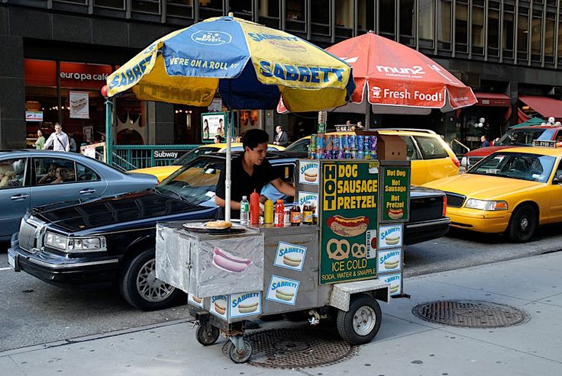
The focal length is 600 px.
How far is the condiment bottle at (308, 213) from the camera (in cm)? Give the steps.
Endpoints: (308, 202), (307, 224)
True size ≈ 18.1 cm
Apparent size = √((308 - 307)² + (224 - 202)²) = 22 px
Depth = focal length × true size / apparent size = 600 × 18.1 / 22 = 493.6 cm
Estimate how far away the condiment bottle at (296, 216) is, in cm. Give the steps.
Endpoints: (296, 204), (295, 225)
True size ≈ 17.5 cm
Apparent size = √((296 - 295)² + (225 - 204)²) = 21 px
Depth = focal length × true size / apparent size = 600 × 17.5 / 21 = 500.0 cm
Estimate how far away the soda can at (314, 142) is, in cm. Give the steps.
Endpoints: (314, 134), (313, 152)
True size ≈ 15.6 cm
Apparent size = √((314 - 313)² + (152 - 134)²) = 18 px
Depth = focal length × true size / apparent size = 600 × 15.6 / 18 = 520.0 cm
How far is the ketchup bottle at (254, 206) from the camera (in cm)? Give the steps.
Endpoints: (254, 192), (255, 226)
True size ≈ 27.9 cm
Apparent size = √((255 - 254)² + (226 - 192)²) = 34 px
Depth = focal length × true size / apparent size = 600 × 27.9 / 34 = 492.4 cm
